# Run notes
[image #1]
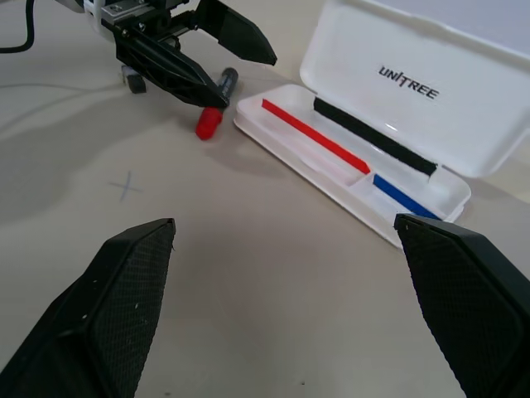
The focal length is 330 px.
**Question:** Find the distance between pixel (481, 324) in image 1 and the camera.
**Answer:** about 0.064 m

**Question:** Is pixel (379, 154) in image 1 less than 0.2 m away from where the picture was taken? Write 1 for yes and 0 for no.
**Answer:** 0

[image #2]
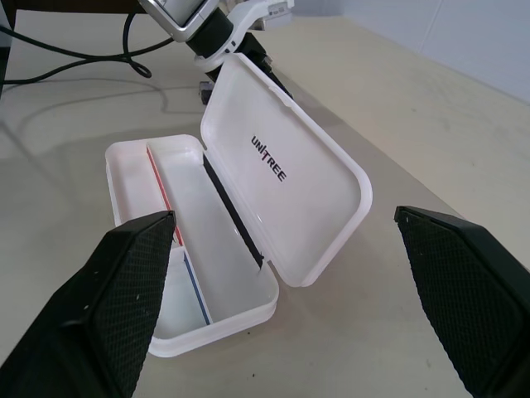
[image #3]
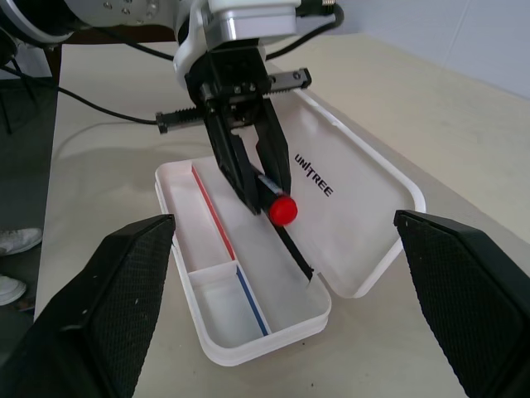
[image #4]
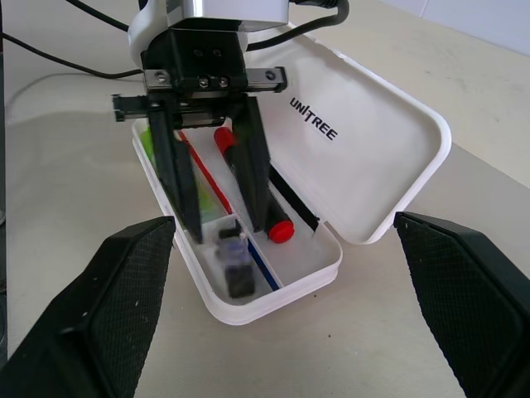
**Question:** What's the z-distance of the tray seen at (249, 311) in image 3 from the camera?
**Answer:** about 0.222 m

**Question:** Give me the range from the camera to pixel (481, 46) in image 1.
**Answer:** about 0.248 m

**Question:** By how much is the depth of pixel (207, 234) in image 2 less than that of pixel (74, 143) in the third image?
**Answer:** 0.121 m

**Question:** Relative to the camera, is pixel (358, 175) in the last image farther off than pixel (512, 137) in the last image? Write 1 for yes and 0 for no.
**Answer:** 0

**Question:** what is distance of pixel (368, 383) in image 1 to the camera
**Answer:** about 0.150 m

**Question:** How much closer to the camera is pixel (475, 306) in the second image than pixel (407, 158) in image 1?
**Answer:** 0.225 m

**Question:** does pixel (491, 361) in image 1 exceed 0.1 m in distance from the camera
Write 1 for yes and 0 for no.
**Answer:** 0

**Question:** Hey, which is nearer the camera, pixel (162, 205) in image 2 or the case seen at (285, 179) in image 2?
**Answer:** the case seen at (285, 179) in image 2

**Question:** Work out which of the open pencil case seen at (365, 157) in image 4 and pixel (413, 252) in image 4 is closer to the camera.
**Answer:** pixel (413, 252) in image 4

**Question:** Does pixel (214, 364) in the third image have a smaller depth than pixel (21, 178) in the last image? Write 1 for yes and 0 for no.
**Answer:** 1

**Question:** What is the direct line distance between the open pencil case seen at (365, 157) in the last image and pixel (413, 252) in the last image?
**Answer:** about 0.109 m

